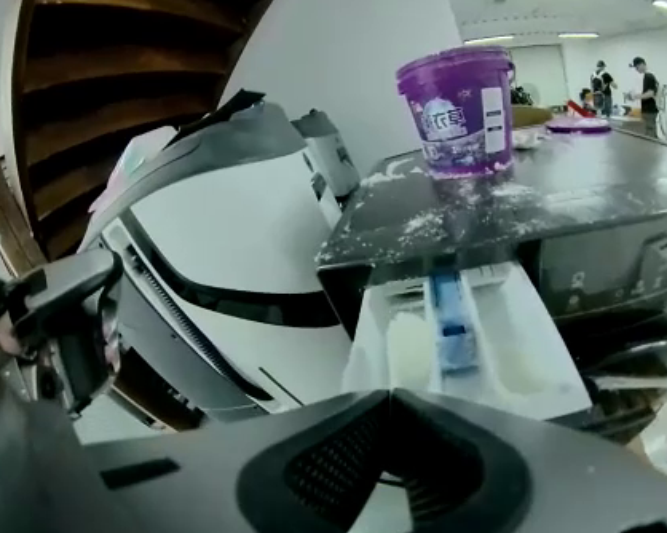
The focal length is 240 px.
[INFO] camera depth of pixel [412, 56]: 103.3 cm
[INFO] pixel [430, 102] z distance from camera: 25.3 cm
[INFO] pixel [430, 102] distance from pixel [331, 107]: 127.0 cm
